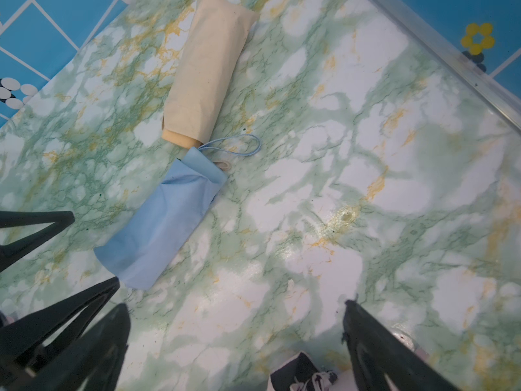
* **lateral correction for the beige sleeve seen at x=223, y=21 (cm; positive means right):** -1.4
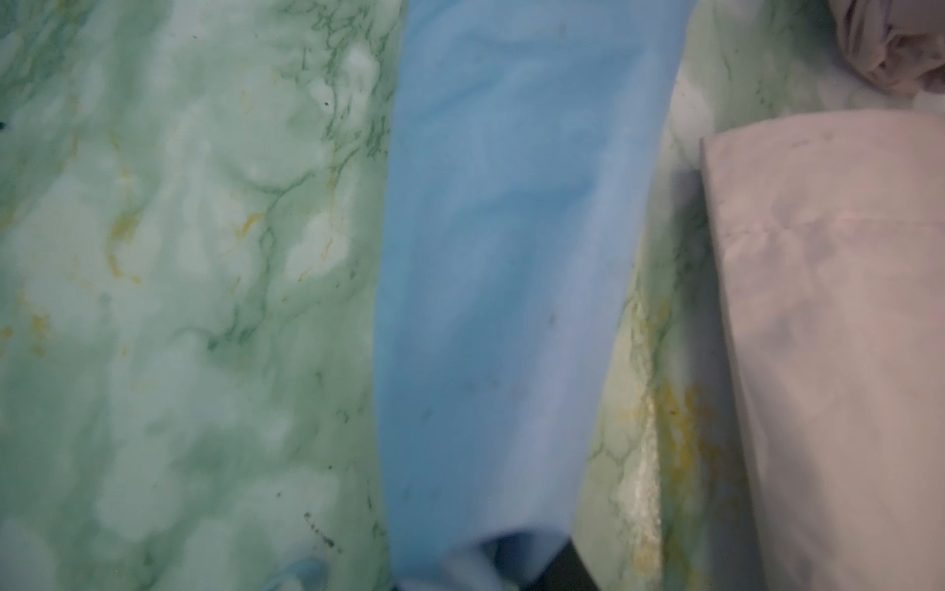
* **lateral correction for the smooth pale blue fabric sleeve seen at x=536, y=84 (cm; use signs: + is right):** +1.4
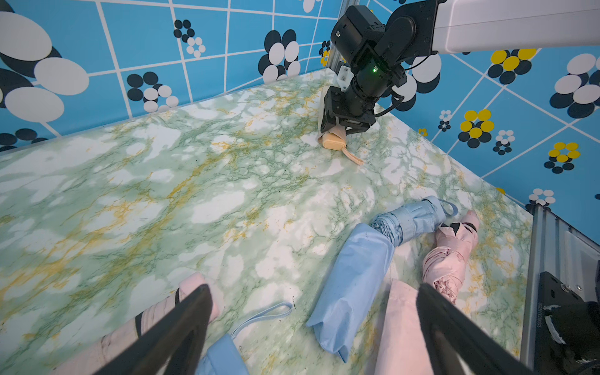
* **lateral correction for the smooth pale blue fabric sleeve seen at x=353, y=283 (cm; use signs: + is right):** +5.6
